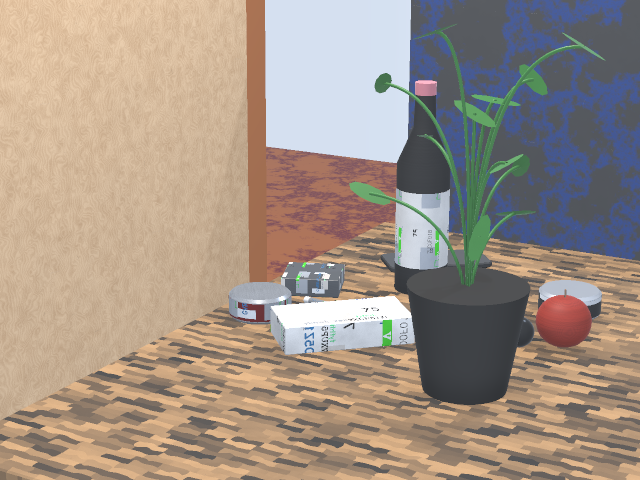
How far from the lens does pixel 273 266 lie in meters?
5.109

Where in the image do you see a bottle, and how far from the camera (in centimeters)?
(422,193), 180.8 centimeters

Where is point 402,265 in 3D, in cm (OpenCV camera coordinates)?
(11.8, 3.6, 185.1)

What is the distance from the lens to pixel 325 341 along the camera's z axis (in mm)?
1637

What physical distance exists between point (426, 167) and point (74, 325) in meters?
0.600

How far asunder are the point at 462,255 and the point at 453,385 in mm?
560

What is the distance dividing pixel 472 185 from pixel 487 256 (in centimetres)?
59.1

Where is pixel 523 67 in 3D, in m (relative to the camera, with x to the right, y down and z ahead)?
(0.228, -0.193, 1.452)

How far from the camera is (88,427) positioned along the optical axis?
141.9 cm

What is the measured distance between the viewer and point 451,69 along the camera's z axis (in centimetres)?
221.5

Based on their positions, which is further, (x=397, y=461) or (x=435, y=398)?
(x=435, y=398)

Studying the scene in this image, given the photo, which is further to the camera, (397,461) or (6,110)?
(6,110)

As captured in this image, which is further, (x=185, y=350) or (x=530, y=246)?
(x=530, y=246)

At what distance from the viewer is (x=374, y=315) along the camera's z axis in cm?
166.3

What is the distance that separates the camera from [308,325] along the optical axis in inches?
64.03

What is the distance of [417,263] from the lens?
1838 millimetres

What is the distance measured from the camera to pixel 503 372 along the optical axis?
58.37 inches

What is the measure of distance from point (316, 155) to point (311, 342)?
541.9 cm
